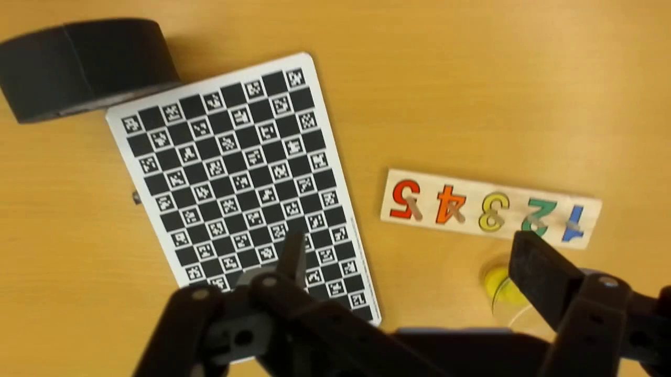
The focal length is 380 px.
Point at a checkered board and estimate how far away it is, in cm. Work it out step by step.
Pixel: (227, 144)
Edge pixels: (158, 237), (345, 187)
Span in pixels = √((345 - 158)² + (237 - 187)²) = 194 px
True span ≈ 19.8 cm
Distance = focal length · true span / span in pixels = 380 · 19.8 / 194 = 38.8 cm
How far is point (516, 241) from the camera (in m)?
0.157
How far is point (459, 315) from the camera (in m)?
0.436
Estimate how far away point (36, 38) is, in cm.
24.7
